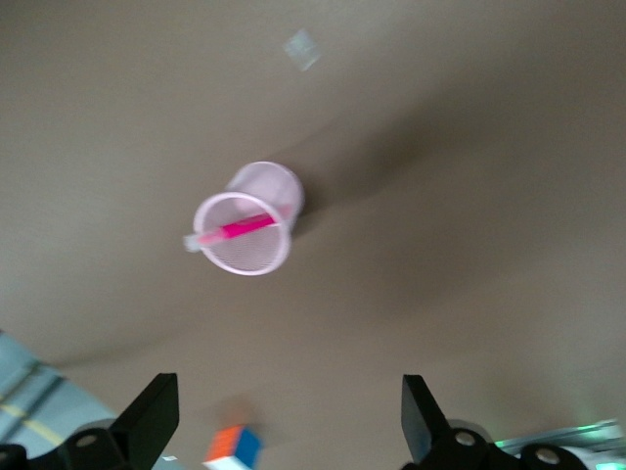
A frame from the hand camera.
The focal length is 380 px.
Calculate the end-effector-frame translation, excluding approach, that aligns the gripper with the pink marker at (x=233, y=232). (Unit: cm) Reply in plain English.
=> Shift 7.2 centimetres left and 5.0 centimetres up.
how far ahead of the gripper tips is the pink marker at (x=233, y=232) along its axis
(Unit: cm) Reply in plain English.
=> Roughly 21.6 centimetres.
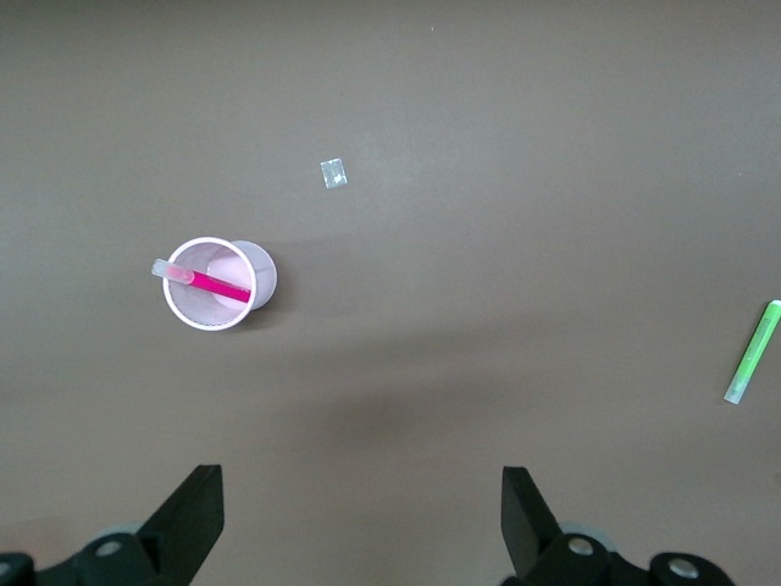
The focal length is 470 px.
Calculate the end-effector-frame translation, excluding approach, that aligns the gripper with the marker at (x=208, y=283). (Unit: cm) Reply in plain English.
=> Shift 17.7 centimetres left and 4.9 centimetres up.
how far ahead of the gripper tips is the marker at (x=208, y=283) along its axis
(Unit: cm) Reply in plain English.
=> Roughly 31.4 centimetres.
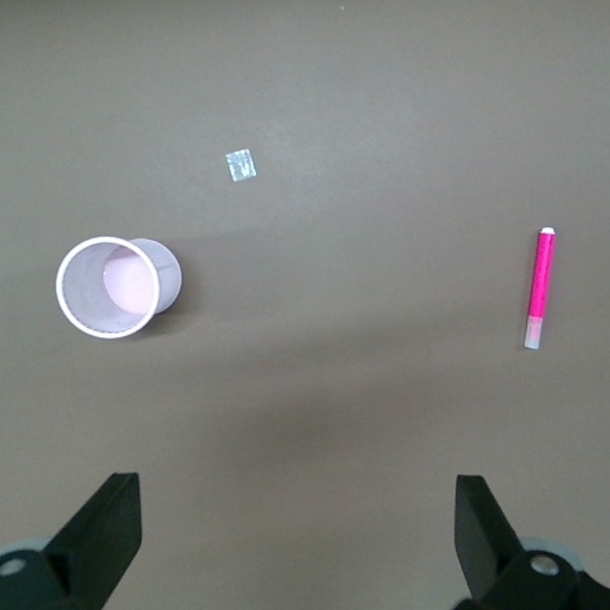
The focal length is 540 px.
Calculate the end-effector-frame translation, excluding approach, that aligns the gripper with the pale pink cup. (Unit: cm) Reply in plain English.
=> Shift 21.5 centimetres left and 2.6 centimetres up.
how far ahead of the gripper tips is the small tape scrap along its axis
(Unit: cm) Reply in plain English.
=> Roughly 40.2 centimetres.
